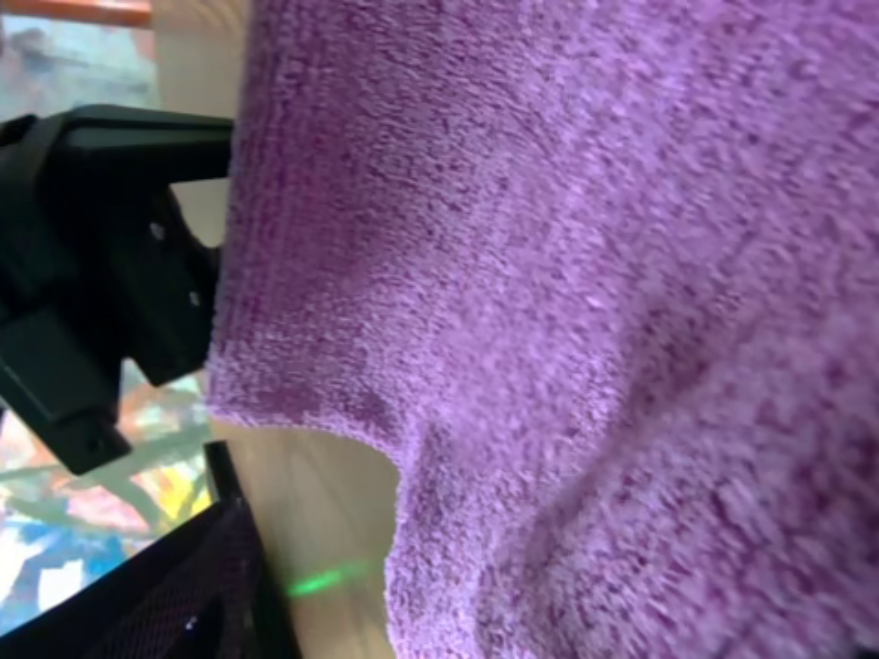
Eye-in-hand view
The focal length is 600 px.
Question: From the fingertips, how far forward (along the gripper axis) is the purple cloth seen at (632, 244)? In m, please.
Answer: 0.020

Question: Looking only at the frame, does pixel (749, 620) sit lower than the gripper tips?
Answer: yes

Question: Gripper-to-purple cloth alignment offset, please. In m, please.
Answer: right by 0.030, up by 0.044

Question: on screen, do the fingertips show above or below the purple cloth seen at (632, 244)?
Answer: below

